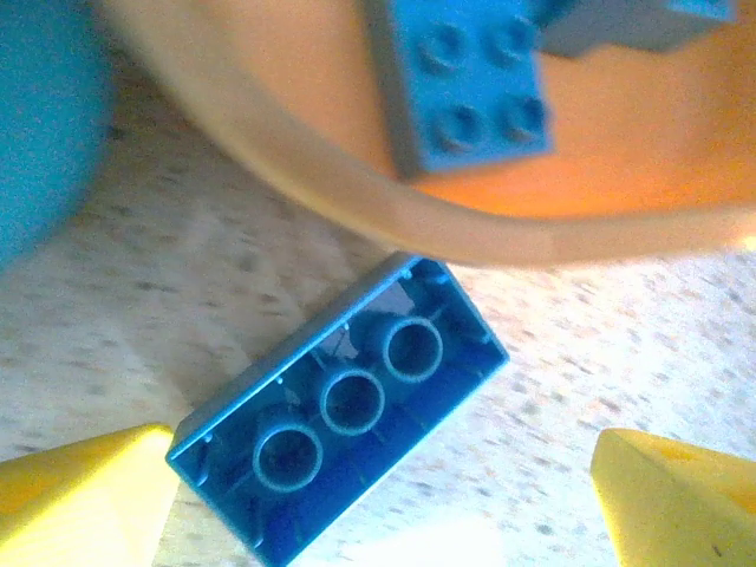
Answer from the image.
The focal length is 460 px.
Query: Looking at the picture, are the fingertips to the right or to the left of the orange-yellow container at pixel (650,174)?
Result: left
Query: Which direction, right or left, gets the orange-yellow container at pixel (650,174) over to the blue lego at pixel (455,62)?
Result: left
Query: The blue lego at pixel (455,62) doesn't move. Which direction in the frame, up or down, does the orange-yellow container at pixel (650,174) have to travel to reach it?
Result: up
